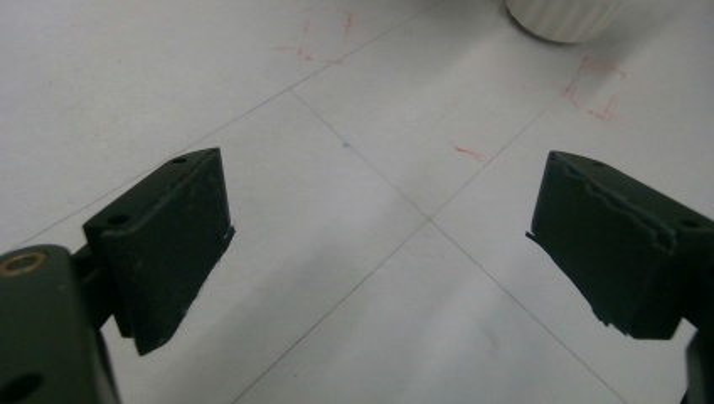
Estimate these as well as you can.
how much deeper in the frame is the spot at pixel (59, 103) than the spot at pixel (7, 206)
In this image, the spot at pixel (59, 103) is behind the spot at pixel (7, 206) by roughly 2.4 centimeters.
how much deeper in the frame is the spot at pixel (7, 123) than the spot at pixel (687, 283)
In this image, the spot at pixel (7, 123) is behind the spot at pixel (687, 283) by roughly 8.8 centimeters.
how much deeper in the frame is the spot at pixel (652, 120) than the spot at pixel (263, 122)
In this image, the spot at pixel (652, 120) is behind the spot at pixel (263, 122) by roughly 2.8 centimeters.
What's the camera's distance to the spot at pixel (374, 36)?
Along the camera's viewing axis, the spot at pixel (374, 36) is 20.3 centimeters out.
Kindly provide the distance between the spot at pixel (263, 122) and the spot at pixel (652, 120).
The spot at pixel (652, 120) lies at a distance from the spot at pixel (263, 122) of about 20.4 centimeters.
